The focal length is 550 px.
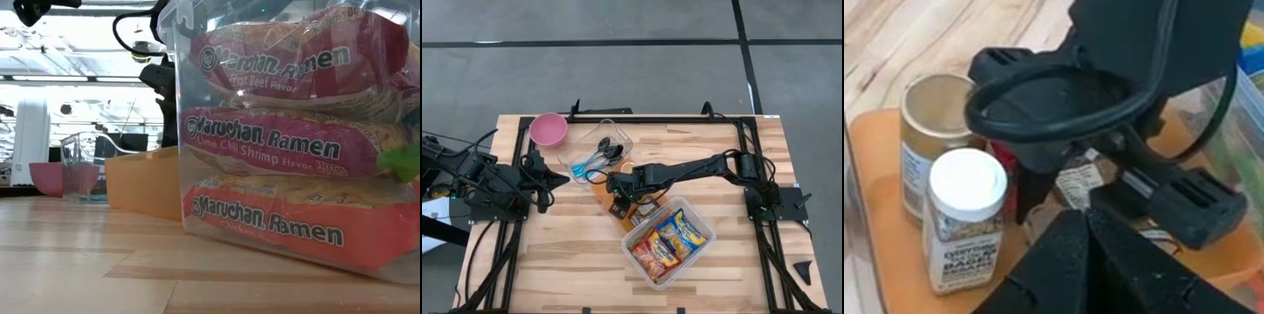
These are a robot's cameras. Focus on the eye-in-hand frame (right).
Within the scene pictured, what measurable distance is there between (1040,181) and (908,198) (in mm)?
102

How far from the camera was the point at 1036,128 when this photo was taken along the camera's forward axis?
234mm

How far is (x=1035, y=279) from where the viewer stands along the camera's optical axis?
7.4 centimetres

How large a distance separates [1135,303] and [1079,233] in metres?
0.023

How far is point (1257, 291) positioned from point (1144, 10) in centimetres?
26.2

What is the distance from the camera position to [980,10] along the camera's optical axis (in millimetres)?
610

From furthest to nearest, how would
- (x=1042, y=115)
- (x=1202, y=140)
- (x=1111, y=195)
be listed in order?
(x=1202, y=140)
(x=1111, y=195)
(x=1042, y=115)

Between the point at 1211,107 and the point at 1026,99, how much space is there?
215mm

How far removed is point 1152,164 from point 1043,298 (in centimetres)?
23.7

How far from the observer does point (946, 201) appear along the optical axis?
1.014ft

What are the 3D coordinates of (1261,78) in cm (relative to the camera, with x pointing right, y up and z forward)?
(15.5, 5.9, 41.3)

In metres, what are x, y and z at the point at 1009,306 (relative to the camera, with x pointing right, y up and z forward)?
(-0.005, -0.018, 0.067)

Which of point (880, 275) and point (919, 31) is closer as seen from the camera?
point (880, 275)

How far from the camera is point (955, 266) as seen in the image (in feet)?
1.167

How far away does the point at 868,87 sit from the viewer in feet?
1.644

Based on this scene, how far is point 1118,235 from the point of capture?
92 mm

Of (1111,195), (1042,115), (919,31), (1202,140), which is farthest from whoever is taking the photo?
(919,31)

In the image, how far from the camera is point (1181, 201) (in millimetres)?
278

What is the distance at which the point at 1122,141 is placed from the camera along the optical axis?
30.7 cm

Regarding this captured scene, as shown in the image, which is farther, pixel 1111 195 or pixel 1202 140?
pixel 1202 140

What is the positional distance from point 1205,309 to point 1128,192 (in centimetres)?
23.7

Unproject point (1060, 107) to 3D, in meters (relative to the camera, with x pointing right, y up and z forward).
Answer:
(0.003, 0.023, 0.258)

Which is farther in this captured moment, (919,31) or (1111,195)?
(919,31)
